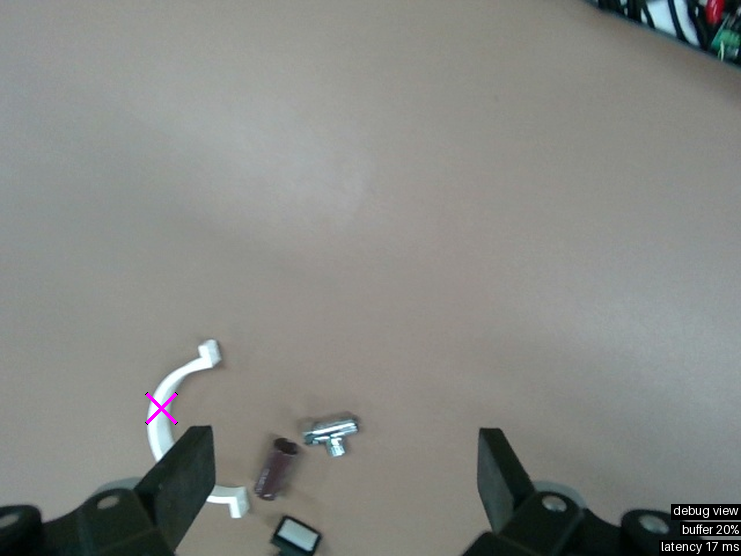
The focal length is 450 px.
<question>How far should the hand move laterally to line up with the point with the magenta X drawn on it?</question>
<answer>9.2 inches left.</answer>
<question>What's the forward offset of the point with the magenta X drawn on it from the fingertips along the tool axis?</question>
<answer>13.3 inches in the pointing direction.</answer>
